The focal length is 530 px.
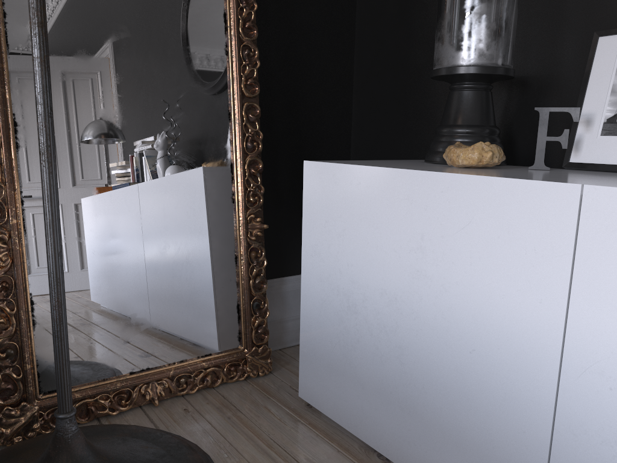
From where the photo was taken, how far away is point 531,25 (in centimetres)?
176

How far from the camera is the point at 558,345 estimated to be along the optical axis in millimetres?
1095

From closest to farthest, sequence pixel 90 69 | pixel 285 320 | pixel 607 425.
pixel 607 425, pixel 90 69, pixel 285 320

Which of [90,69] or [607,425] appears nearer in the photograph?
[607,425]

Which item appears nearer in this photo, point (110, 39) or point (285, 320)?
point (110, 39)

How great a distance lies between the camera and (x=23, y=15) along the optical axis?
1595 millimetres

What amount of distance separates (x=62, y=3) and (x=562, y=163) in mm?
1655

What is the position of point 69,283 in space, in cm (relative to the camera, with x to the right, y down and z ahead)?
(-78, 13, 173)

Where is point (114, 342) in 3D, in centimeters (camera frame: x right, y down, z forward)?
(-67, 35, 184)

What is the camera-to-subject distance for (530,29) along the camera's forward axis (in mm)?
1767

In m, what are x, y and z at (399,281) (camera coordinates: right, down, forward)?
(0.25, 0.11, 1.45)

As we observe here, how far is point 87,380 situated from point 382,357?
1.00 m

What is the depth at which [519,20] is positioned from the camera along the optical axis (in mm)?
1796

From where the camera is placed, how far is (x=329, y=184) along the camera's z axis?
1.66 meters

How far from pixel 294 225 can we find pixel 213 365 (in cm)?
74

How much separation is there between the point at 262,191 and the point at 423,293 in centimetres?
93

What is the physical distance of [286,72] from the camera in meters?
2.28

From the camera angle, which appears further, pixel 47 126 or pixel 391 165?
pixel 391 165

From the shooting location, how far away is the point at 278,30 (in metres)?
2.22

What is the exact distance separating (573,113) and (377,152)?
3.37 ft

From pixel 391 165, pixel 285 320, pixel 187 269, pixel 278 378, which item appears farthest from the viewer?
pixel 285 320

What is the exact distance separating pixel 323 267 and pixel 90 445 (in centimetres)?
83

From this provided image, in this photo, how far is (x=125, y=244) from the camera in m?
1.83
